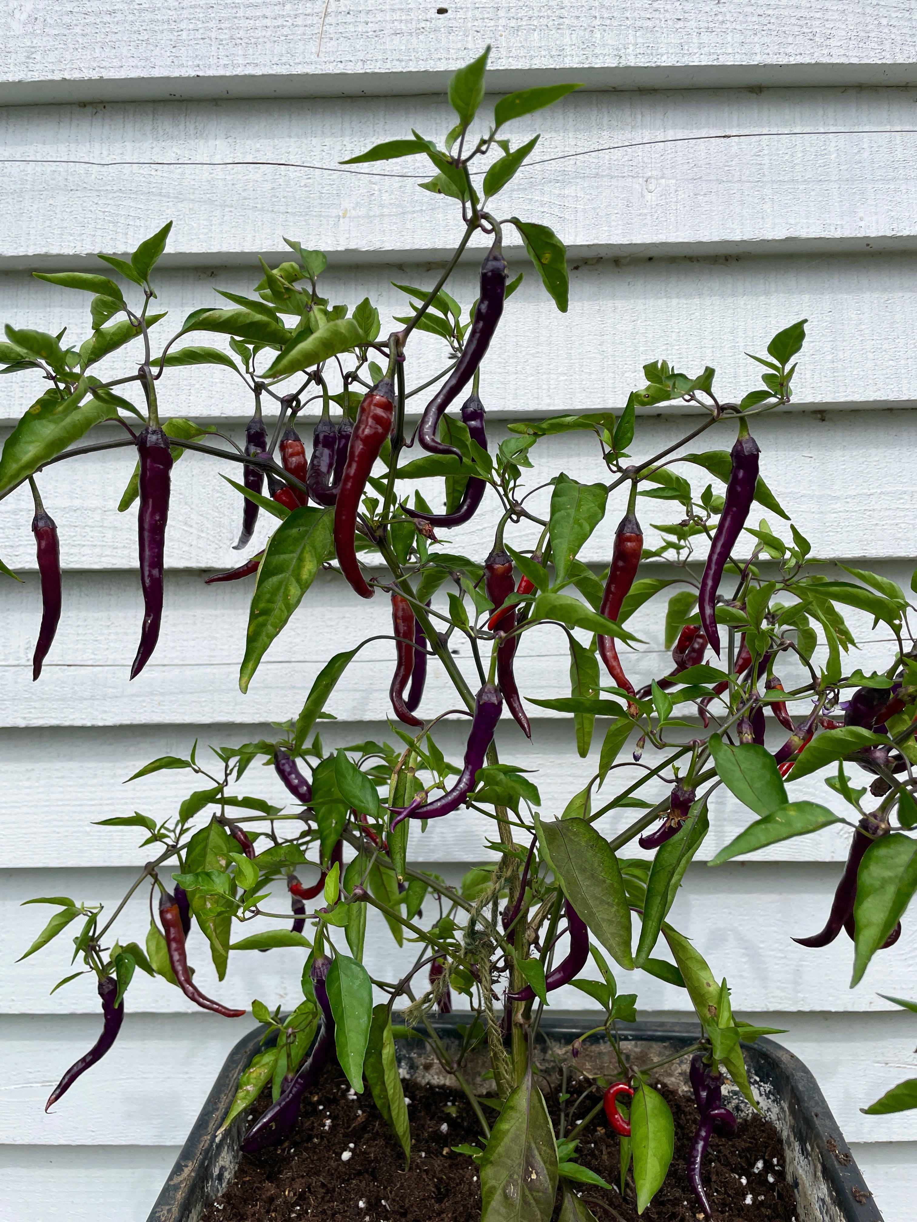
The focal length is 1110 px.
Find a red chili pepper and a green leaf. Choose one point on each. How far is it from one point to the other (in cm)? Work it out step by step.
Red chili pepper: pixel (358, 478), depth ≈ 43.7 cm
Green leaf: pixel (286, 581), depth ≈ 44.5 cm
Offset across the image ≈ 5.0 cm
Depth offset = 44.5 − 43.7 = 0.8 cm
Straight-line distance = √(offset across the image² + depth offset²) = √(5.0² + 0.8²) = 5.1 cm
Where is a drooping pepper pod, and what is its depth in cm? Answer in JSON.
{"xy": [153, 535], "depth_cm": 44.8}
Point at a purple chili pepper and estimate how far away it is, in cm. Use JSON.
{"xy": [729, 528], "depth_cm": 52.9}
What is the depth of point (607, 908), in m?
0.464
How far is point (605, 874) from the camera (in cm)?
47.5
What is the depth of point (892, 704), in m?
0.510
